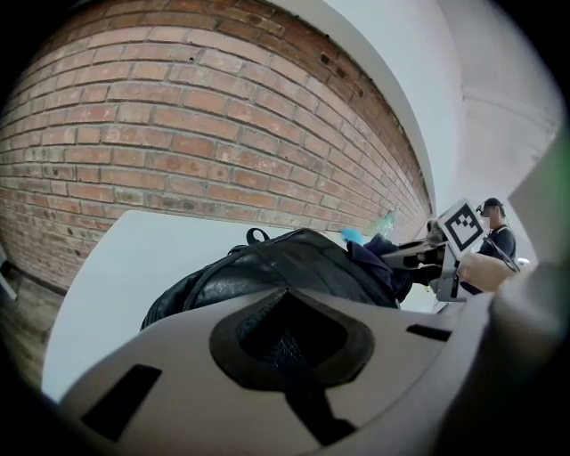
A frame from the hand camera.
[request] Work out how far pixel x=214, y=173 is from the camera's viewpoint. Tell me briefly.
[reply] It's 34.5 cm away.
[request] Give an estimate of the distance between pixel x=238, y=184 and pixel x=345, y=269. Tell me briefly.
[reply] Looks like 36.3 cm.
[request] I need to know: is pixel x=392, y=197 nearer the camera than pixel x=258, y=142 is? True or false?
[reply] false
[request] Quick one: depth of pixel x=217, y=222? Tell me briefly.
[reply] That's 41.5 cm.
